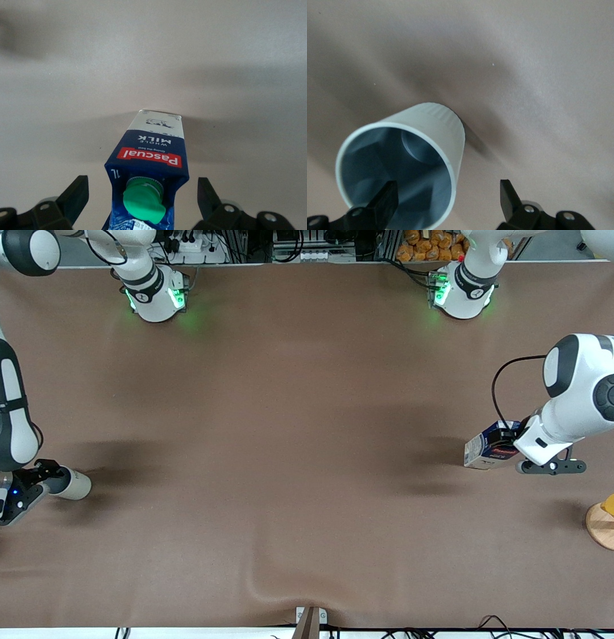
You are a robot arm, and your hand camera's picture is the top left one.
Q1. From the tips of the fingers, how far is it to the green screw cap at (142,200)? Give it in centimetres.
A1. About 1.9 centimetres

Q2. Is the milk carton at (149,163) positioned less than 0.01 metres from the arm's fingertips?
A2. No

